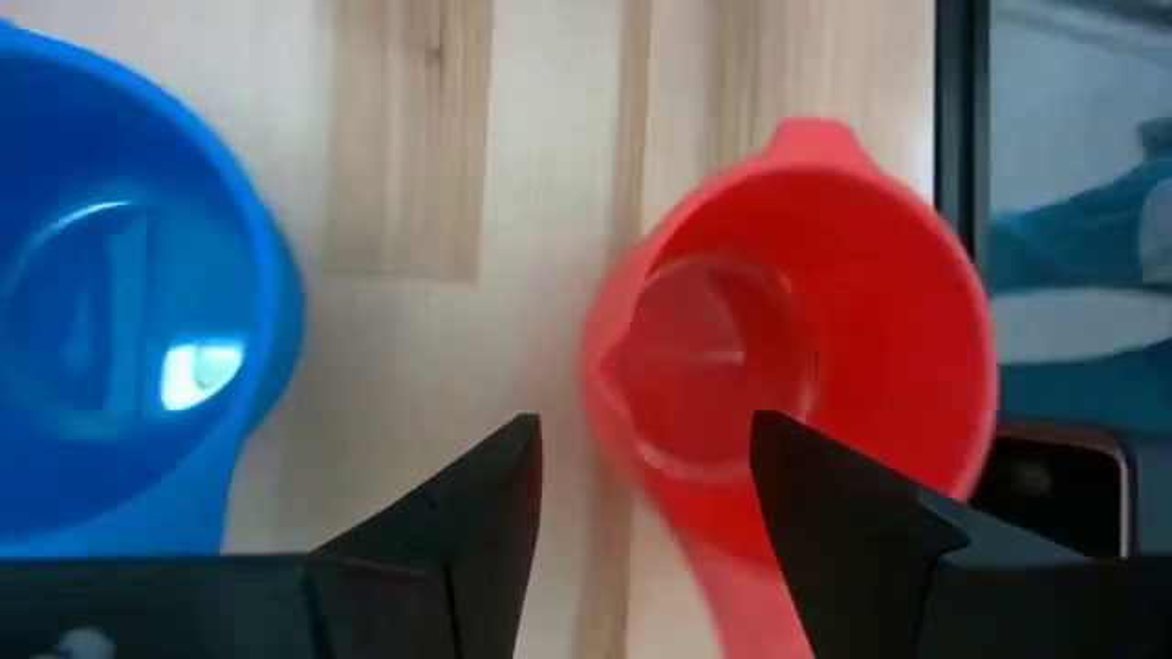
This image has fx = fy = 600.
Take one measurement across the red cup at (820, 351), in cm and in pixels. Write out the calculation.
Actual size ≈ 8.1 cm
Edge pixels: (661, 509), (947, 227)
Size in pixels = √((947 − 661)² + (509 − 227)²) = 402 px
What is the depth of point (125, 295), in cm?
13.1
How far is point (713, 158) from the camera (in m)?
0.168
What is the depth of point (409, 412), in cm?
14.5
